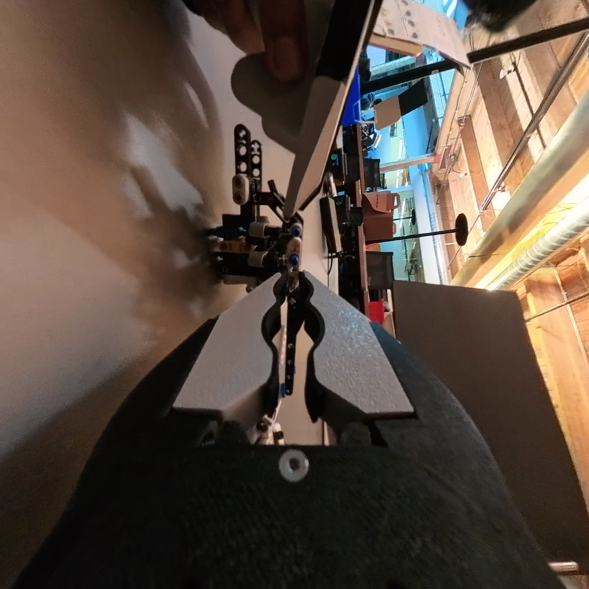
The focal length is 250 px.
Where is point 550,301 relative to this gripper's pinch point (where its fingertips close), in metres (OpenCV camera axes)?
(3.769, 0.120, 3.481)

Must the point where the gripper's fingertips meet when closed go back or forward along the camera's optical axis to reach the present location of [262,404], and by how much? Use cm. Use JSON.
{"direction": "back", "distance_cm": 8.2}

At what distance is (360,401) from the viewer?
0.066 metres

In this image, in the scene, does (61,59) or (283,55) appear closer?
(61,59)

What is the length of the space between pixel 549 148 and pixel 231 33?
381.2 cm

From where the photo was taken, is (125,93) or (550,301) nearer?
(125,93)

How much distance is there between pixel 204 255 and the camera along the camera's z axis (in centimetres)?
16.4

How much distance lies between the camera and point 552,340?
3515 millimetres

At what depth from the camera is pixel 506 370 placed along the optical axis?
18.37 inches

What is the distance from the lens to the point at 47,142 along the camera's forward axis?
86mm

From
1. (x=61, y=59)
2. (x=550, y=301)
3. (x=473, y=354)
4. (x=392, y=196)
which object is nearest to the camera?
(x=61, y=59)

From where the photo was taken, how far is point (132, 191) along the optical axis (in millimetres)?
116

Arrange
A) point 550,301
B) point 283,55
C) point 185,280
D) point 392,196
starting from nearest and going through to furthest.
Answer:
point 283,55 → point 185,280 → point 392,196 → point 550,301

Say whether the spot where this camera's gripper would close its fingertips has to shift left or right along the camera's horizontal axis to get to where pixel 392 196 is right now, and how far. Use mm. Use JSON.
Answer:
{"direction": "right", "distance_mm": 882}

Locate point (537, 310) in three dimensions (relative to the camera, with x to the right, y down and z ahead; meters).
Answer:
(3.593, 0.238, 3.652)

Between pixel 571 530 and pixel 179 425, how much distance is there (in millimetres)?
657

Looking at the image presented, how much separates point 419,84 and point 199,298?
3061 mm

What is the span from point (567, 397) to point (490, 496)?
16.660ft

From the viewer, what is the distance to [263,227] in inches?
5.84

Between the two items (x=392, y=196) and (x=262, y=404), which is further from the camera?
(x=392, y=196)

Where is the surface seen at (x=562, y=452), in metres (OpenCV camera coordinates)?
(0.460, 0.271, 0.424)

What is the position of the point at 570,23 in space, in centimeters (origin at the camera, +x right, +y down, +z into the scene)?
(119.4, -117.0, 106.8)

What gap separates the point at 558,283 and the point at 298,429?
518.5cm

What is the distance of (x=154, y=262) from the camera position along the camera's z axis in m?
0.126

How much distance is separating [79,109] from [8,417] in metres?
0.111

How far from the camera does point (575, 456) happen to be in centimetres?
318.0

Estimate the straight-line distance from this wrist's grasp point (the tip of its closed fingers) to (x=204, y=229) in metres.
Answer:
0.068
